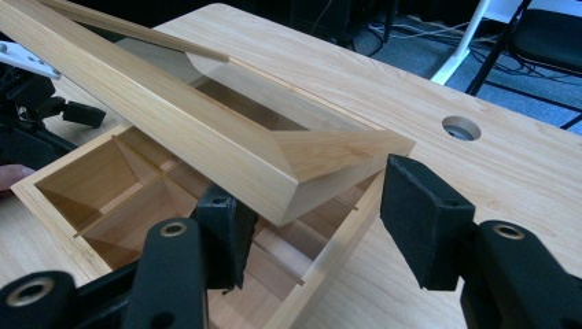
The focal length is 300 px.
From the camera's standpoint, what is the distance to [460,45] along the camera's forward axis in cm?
153.4

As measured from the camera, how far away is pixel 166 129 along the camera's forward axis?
0.09 metres

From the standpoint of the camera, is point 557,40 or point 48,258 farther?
point 557,40

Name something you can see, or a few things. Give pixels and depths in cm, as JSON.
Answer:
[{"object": "lid", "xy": [206, 137], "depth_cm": 8.1}]

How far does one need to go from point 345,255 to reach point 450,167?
20.2 cm

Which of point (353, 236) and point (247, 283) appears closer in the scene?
point (353, 236)

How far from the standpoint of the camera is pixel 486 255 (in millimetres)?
62

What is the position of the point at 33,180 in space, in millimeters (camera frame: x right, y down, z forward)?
(-201, 13, 232)

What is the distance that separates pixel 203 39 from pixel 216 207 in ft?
1.76

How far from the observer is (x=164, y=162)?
1.058 feet

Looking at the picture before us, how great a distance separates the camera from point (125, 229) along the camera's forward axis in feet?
0.78

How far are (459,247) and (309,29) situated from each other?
1.74 meters

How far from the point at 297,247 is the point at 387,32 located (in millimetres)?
1606

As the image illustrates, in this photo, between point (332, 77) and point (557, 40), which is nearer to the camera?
point (332, 77)

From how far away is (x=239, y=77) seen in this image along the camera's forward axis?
31.9 cm

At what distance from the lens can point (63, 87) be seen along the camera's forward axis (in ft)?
1.40

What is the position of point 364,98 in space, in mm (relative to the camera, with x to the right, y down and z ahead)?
(108, -97, 435)

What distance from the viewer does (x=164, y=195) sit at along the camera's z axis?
0.818 ft
